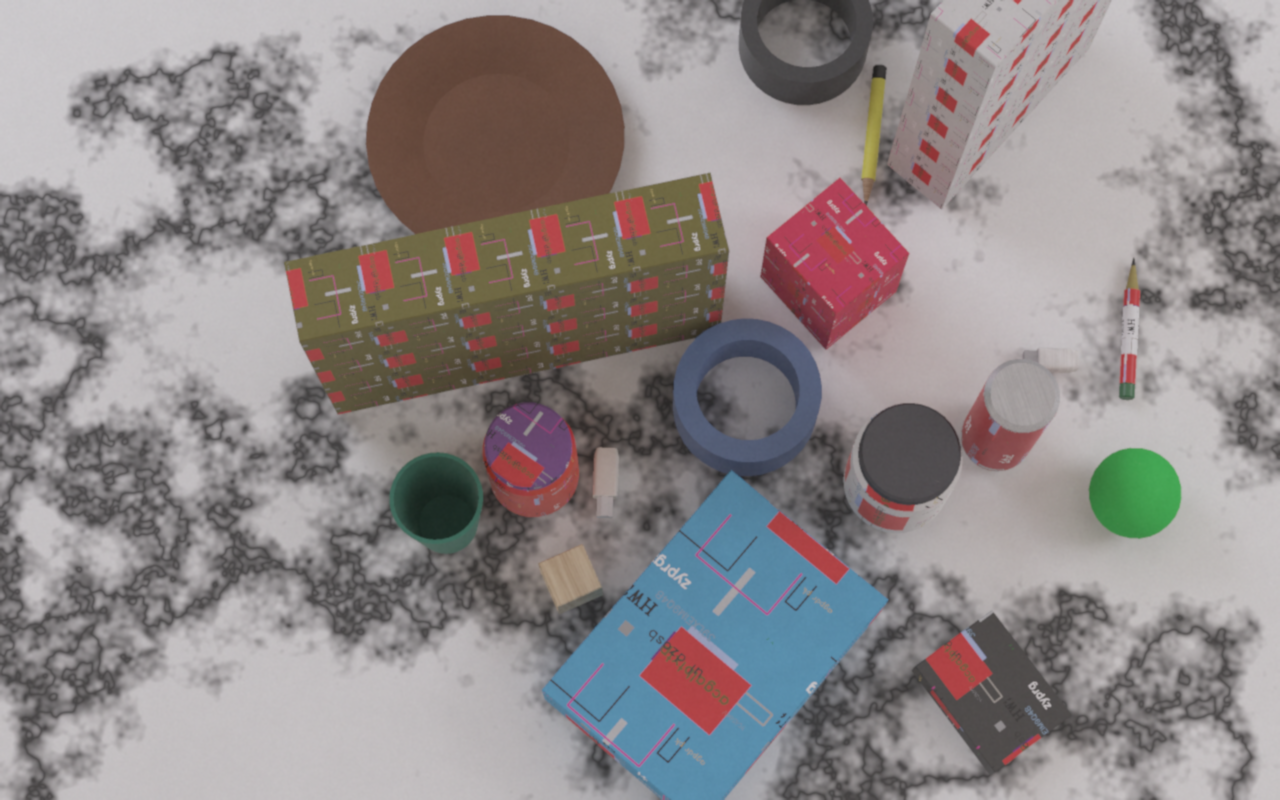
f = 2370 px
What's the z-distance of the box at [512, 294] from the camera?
About 1.59 metres.
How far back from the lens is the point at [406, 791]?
About 1.71 metres.
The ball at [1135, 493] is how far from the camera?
About 1.70 metres.
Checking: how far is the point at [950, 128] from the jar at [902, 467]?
About 0.24 metres.
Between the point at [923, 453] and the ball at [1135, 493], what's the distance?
About 0.16 metres.
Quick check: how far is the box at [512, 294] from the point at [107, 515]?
About 0.39 metres.
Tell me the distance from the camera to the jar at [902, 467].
About 1.66 metres.
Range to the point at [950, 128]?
About 1.68 metres.
